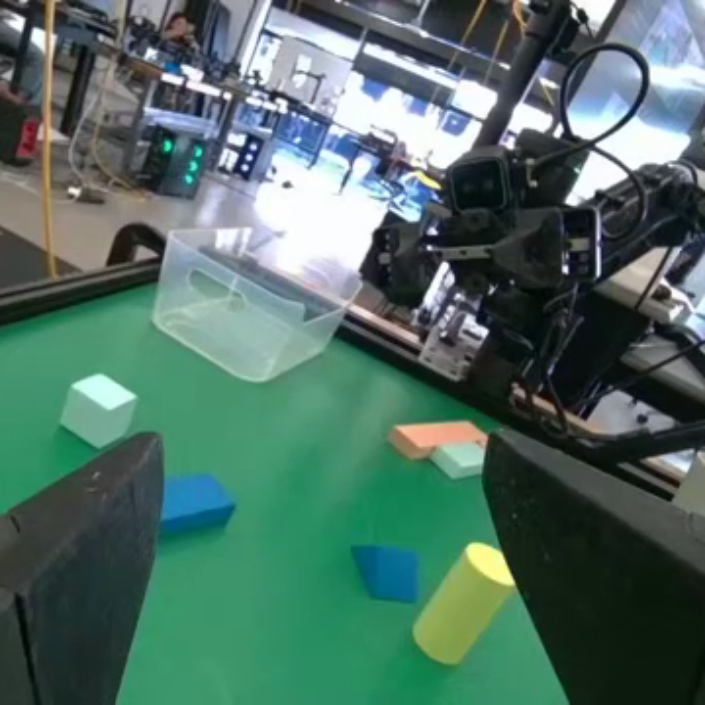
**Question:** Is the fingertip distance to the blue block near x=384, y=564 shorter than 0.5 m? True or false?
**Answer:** True

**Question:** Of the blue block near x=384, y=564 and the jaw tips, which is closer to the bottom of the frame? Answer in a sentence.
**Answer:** The blue block near x=384, y=564 is closer to the bottom edge than the jaw tips.

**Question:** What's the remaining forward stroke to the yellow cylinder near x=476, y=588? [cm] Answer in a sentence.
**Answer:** The yellow cylinder near x=476, y=588 lies ahead of the gripper tips, along the gripper axis, by 16.1 cm.

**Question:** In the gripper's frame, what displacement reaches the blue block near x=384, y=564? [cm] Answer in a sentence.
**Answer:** In the end effector's own frame, reaching the blue block near x=384, y=564 takes a move of 6.1 cm to the right, 18.4 cm down and 21.0 cm forward.

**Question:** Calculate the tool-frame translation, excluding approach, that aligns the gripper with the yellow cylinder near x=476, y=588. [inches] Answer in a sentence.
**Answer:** In gripper coordinates, pointing the fingers straight at the yellow cylinder near x=476, y=588 calls for a shift of 3.8 in to the right and 6.3 in down.

